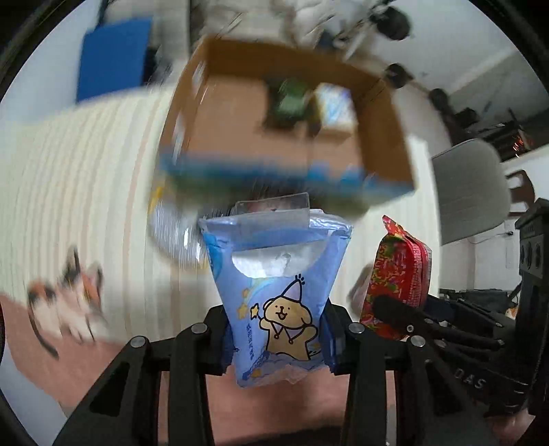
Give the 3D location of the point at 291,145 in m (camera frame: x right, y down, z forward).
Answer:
(0.025, -0.138, 0.318)

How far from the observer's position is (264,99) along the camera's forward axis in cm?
31.8

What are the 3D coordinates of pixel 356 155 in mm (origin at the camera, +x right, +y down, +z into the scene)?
(146, -138, 347)

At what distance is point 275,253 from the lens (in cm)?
9.4

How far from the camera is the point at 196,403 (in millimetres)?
40

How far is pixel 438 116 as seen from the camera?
67.48 inches

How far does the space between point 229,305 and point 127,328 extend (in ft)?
0.874

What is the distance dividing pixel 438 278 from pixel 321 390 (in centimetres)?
35.8

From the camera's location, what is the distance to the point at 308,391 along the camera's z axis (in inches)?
10.99

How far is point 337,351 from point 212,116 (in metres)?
0.346

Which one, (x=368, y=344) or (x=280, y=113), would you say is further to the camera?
(x=280, y=113)

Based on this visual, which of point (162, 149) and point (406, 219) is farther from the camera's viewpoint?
point (406, 219)

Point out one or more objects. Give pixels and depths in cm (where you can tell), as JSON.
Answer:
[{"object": "red packet", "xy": [402, 273]}, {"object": "open cardboard box", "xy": [384, 113], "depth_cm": 30.0}, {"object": "blue pouch", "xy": [274, 273], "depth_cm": 9.2}]

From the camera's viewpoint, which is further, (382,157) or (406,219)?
(406,219)

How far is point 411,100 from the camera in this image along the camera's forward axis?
157.7 cm

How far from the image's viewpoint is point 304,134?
327 millimetres

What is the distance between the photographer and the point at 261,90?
1.052 feet

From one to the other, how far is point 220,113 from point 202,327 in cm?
32.4
